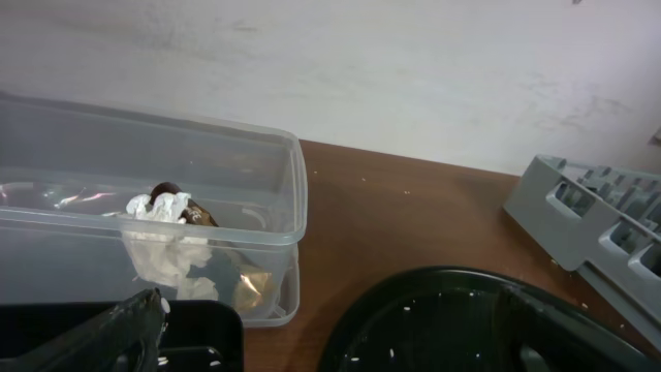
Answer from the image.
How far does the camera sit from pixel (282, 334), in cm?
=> The depth is 27.5 centimetres.
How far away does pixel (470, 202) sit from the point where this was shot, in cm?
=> Looks like 57.0 centimetres.
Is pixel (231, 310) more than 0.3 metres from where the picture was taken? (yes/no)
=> no
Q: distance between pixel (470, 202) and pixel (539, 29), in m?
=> Straight line: 0.320 metres.
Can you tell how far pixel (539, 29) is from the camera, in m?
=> Somewhere near 0.570 metres.
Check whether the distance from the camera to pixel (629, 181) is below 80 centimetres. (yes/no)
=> yes
